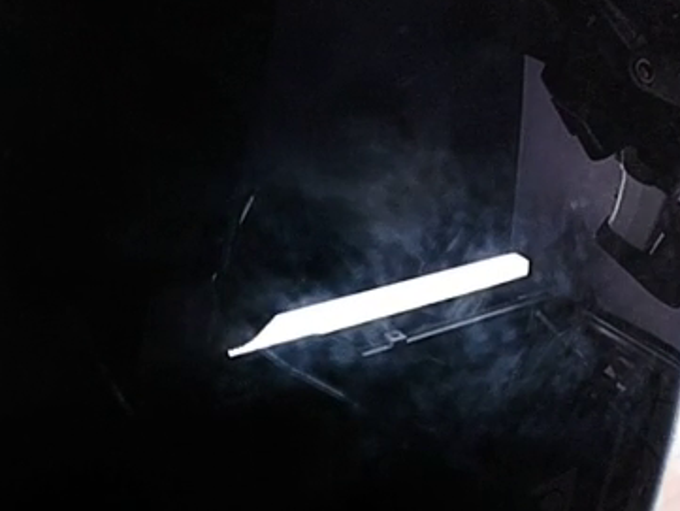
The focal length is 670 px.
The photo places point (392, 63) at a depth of 74 mm.
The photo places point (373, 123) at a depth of 75 mm.
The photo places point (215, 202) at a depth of 75 mm.
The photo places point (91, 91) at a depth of 70 mm.
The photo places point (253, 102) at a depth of 73 mm.
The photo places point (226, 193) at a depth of 75 mm.
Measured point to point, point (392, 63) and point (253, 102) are 16 mm apart.
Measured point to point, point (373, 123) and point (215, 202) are 20 mm apart.
